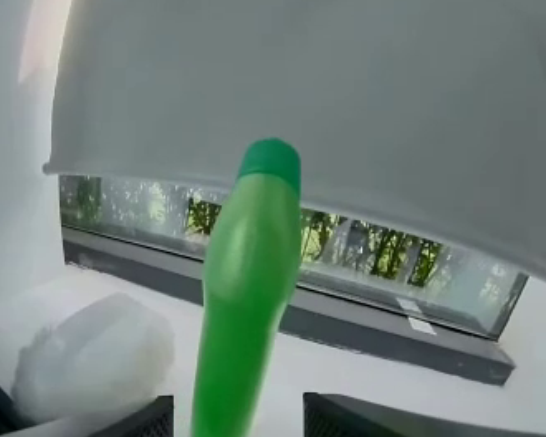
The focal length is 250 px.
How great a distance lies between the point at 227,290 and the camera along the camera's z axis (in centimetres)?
8.3

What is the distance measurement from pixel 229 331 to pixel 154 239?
467 millimetres

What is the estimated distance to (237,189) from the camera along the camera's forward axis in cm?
10.3

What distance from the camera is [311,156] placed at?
226mm

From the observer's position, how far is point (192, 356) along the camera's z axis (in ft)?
0.820

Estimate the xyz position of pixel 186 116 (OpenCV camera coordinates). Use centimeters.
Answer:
(-8.5, -10.7, 24.7)

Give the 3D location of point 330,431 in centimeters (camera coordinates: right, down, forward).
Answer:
(2.1, 6.5, 6.1)

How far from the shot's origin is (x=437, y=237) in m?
0.204

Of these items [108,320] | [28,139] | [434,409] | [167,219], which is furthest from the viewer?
[167,219]

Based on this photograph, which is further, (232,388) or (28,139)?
(28,139)

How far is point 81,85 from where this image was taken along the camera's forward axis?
275 millimetres

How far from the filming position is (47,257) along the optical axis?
1.051 feet

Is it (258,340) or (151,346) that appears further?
(151,346)

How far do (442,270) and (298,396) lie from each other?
34.6 cm

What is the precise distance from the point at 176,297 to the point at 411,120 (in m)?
0.378

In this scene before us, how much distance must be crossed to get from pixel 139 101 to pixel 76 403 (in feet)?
0.989

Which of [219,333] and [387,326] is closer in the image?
[219,333]

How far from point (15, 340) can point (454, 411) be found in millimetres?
564

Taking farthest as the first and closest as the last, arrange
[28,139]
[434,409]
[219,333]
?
[28,139]
[434,409]
[219,333]

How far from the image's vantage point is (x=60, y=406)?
102mm

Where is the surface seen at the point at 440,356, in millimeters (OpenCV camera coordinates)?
(252, 184, 297)

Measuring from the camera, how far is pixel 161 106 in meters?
0.252

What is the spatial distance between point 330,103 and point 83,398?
1.009ft
